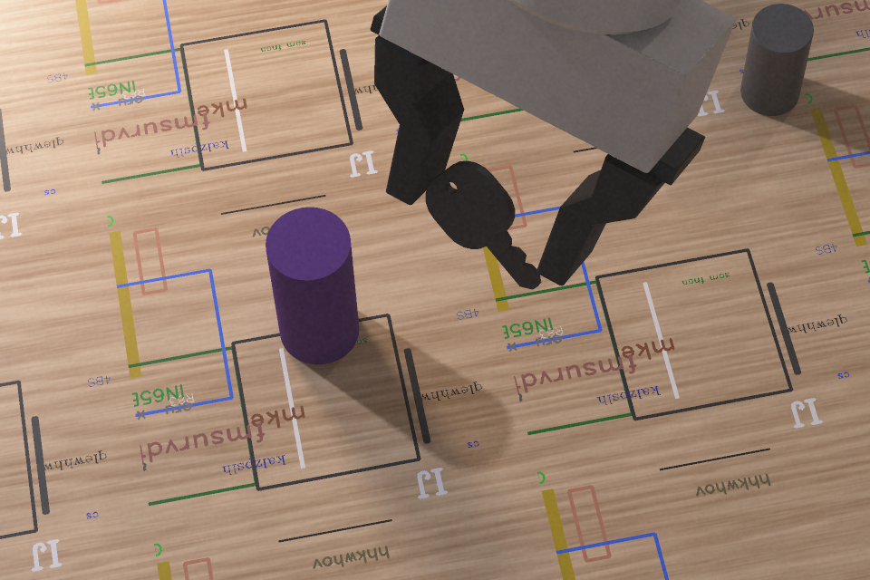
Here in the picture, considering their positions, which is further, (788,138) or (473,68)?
(788,138)

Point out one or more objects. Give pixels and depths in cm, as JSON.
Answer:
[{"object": "key", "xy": [478, 217], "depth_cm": 67.3}]

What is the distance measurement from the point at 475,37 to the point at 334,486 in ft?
1.338

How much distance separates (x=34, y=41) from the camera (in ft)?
3.654

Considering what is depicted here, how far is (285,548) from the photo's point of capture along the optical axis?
0.976 meters

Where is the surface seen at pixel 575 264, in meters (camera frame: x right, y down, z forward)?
(0.041, -0.008, 0.655)

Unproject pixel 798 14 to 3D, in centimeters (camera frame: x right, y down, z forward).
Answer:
(17.2, -13.1, 104.9)

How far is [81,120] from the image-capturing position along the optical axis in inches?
42.90

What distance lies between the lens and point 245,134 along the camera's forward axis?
1.084 meters

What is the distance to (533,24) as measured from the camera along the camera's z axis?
60.8 cm

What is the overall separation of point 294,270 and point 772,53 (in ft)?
0.842

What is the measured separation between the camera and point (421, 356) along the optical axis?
3.353 ft

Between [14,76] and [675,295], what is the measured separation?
347mm

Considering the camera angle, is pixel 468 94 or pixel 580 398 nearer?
pixel 580 398

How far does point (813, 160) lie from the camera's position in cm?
107.1

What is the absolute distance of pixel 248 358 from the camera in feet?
3.356

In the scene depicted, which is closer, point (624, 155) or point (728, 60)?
point (624, 155)

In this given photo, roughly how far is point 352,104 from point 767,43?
8.05 inches
